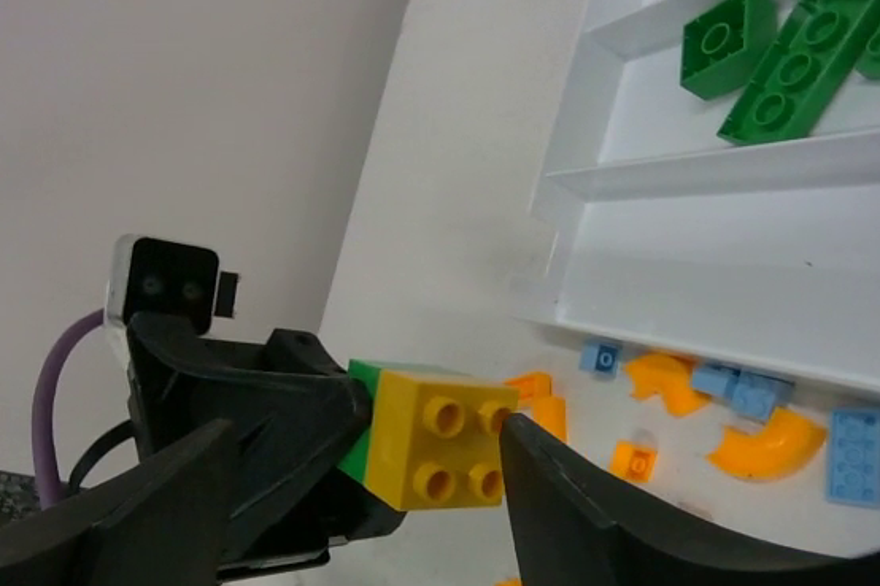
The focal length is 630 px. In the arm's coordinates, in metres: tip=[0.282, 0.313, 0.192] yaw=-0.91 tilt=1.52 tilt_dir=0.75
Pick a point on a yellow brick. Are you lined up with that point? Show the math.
Yellow brick: pixel (436, 445)
Where the gripper would land if it went straight down: (391, 434)
Error right in the image ≈ 0.006 m
Error up in the image ≈ -0.004 m
Image right, in the arm's axes = (cos(yaw), sin(yaw)) = (cos(-0.91), sin(-0.91)) = (0.614, -0.790)
Image up, in the arm's axes = (-sin(yaw), cos(yaw)) = (0.790, 0.614)
Move = error right × image right + error up × image up = 0.006 × (0.614, -0.790) + (-0.004) × (0.790, 0.614) = (0.001, -0.007) m
New position = tip + move = (0.282, 0.313) + (0.001, -0.007) = (0.283, 0.306) m
Length of the move = √(0.001² + (-0.007)²) = 0.007 m
Lined up (within 0.02 m)? 0.007 < 0.02, so yes
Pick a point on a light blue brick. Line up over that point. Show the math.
Light blue brick: pixel (855, 478)
Where the gripper would land if it went straight down: (391, 434)
Error right in the image ≈ 0.026 m
Error up in the image ≈ 0.009 m, after correcting for the viewing angle (in raw pixels, the point is below the landing spot)
Image right, in the arm's axes = (cos(yaw), sin(yaw)) = (cos(-0.91), sin(-0.91)) = (0.614, -0.790)
Image up, in the arm's axes = (-sin(yaw), cos(yaw)) = (0.790, 0.614)
Move = error right × image right + error up × image up = 0.026 × (0.614, -0.790) + 0.009 × (0.790, 0.614) = (0.023, -0.015) m
New position = tip + move = (0.282, 0.313) + (0.023, -0.015) = (0.305, 0.298) m
Length of the move = √(0.023² + (-0.015)²) = 0.027 m
Lined up already (within 0.02 m)? 0.027 ≥ 0.02, so no
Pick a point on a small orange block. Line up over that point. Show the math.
Small orange block: pixel (632, 462)
Where the gripper would land if it went straight down: (391, 434)
Error right in the image ≈ -0.052 m, after correcting for the viewing angle (in raw pixels, the point is right of the landing spot)
Error up in the image ≈ 0.043 m, after correcting for the viewing angle (in raw pixels, the point is below the landing spot)
Image right, in the arm's axes = (cos(yaw), sin(yaw)) = (cos(-0.91), sin(-0.91)) = (0.614, -0.790)
Image up, in the arm's axes = (-sin(yaw), cos(yaw)) = (0.790, 0.614)
Move = error right × image right + error up × image up = -0.052 × (0.614, -0.790) + 0.043 × (0.790, 0.614) = (0.002, 0.067) m
New position = tip + move = (0.282, 0.313) + (0.002, 0.067) = (0.284, 0.380) m
Length of the move = √(0.002² + 0.067²) = 0.067 m
Lined up already (within 0.02 m)? 0.067 ≥ 0.02, so no
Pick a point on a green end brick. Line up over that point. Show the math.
Green end brick: pixel (728, 40)
Where the gripper would land if it went straight down: (391, 434)
Error right in the image ≈ 0.064 m
Error up in the image ≈ 0.183 m
Image right, in the arm's axes = (cos(yaw), sin(yaw)) = (cos(-0.91), sin(-0.91)) = (0.614, -0.790)
Image up, in the arm's axes = (-sin(yaw), cos(yaw)) = (0.790, 0.614)
Move = error right × image right + error up × image up = 0.064 × (0.614, -0.790) + 0.183 × (0.790, 0.614) = (0.184, 0.062) m
New position = tip + move = (0.282, 0.313) + (0.184, 0.062) = (0.466, 0.375) m
Length of the move = √(0.184² + 0.062²) = 0.194 m
Lined up already (within 0.02 m)? 0.194 ≥ 0.02, so no
